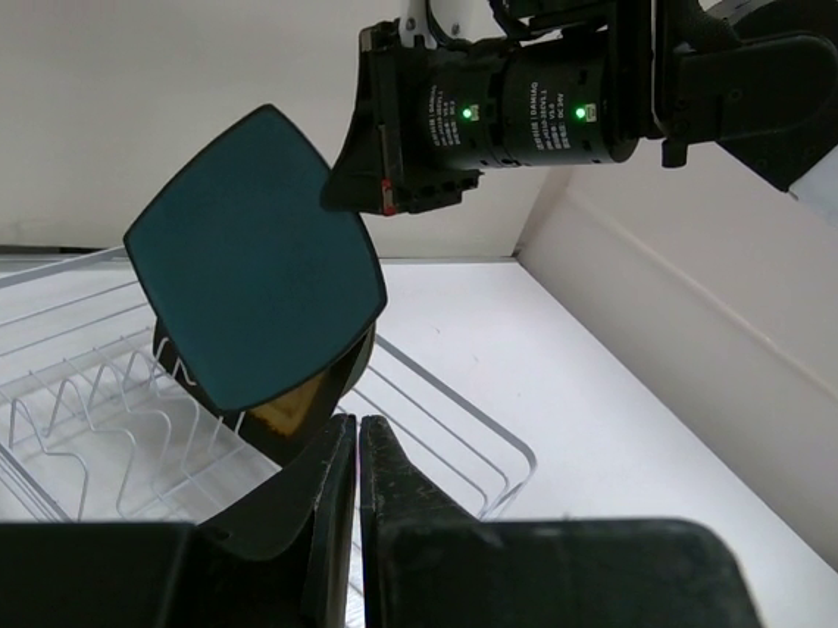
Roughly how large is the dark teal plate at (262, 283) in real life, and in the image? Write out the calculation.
Actual size ≈ 18.1 cm
Opposite edges: (192, 161), (321, 371)
Apparent size = √((321 - 192)² + (371 - 161)²) = 246 px
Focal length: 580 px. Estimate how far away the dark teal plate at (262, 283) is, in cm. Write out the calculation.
Distance from the camera = focal length · actual size / apparent size = 580 · 18.1 / 246 = 42.7 cm
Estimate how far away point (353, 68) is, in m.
0.69
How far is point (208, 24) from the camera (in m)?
0.58
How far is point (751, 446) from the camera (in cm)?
79.4
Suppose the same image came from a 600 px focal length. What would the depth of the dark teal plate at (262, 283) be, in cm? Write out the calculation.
Distance from the camera = focal length · actual size / apparent size = 600 · 18.1 / 246 = 44.1 cm
